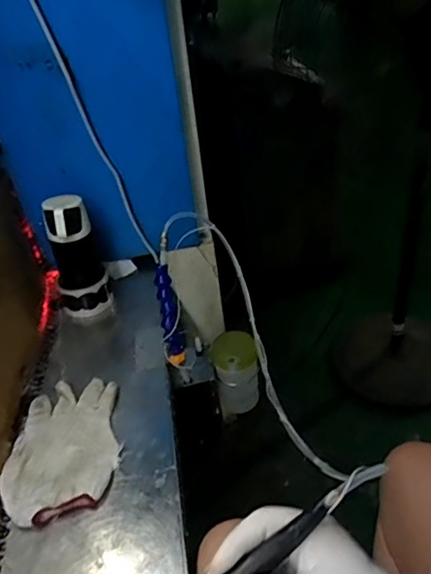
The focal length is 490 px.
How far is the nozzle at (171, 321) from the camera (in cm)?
77.4
